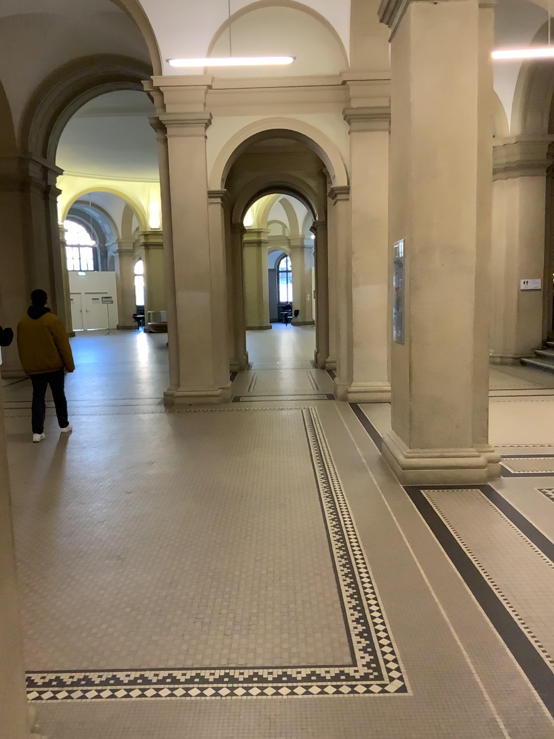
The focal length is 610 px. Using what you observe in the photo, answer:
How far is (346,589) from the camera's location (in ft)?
11.1

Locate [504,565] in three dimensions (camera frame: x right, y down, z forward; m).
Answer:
(1.34, 1.19, 3.58)

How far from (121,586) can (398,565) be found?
1.61 meters

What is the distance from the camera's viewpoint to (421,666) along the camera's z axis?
2.66 meters

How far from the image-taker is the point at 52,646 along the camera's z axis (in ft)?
9.40

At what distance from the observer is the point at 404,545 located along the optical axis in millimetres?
3904

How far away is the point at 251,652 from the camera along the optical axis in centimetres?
279

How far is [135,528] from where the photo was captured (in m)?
4.29

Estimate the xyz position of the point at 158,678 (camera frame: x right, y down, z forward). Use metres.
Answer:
(-0.50, 1.35, 2.61)

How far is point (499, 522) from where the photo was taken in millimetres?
4238

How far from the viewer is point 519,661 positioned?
8.79 feet

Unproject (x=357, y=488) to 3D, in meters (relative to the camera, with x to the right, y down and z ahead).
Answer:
(0.67, 1.03, 4.98)

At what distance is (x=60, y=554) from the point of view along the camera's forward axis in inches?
155

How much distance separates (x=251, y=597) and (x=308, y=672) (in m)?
0.72
